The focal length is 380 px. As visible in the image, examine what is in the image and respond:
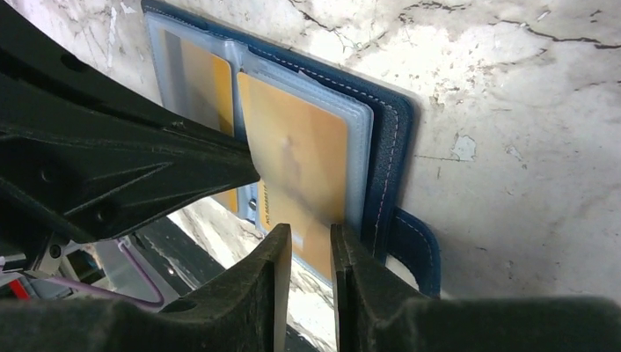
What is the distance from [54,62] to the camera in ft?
0.47

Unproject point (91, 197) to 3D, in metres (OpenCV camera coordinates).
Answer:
(-0.089, 0.009, 0.159)

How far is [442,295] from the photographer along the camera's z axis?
133 millimetres

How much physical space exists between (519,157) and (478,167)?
12 mm

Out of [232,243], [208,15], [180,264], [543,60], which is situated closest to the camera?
[543,60]

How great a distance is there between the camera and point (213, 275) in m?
0.32

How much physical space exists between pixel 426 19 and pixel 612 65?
43 mm

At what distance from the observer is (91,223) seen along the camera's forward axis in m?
0.17

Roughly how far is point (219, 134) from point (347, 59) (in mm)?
73

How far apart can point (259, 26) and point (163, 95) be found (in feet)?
0.32

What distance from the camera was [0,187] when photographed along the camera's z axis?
14.1cm

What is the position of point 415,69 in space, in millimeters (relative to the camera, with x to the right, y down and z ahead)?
(29, -30, 105)

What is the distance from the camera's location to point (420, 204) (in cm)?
12.4

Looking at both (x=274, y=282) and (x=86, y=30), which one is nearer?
(x=274, y=282)

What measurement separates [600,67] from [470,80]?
28 millimetres

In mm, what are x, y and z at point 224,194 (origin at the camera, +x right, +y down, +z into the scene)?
(-47, 11, 213)

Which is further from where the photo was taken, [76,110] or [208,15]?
[208,15]

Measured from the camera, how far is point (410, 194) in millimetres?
125

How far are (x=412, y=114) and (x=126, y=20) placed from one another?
198mm

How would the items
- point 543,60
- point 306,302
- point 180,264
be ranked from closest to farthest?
point 543,60, point 306,302, point 180,264

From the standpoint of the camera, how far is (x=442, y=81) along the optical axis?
0.10 meters

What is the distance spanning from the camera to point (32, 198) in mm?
145
